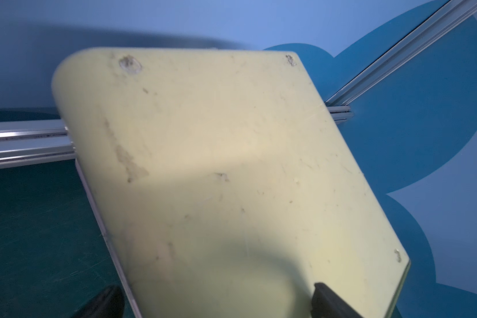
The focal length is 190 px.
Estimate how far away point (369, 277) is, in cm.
12.5
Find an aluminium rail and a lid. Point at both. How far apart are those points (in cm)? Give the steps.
Aluminium rail: at (4, 145), depth: about 18.6 cm
Lid: at (214, 168), depth: about 9.7 cm
Difference in the image plane: about 20.7 cm
Depth difference = 18.6 - 9.7 = 8.9 cm
Straight-line distance = sqrt(difference in the image plane^2 + depth difference^2) = sqrt(20.7^2 + 8.9^2) = 22.5 cm
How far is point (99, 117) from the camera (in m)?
0.084
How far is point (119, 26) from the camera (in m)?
0.187
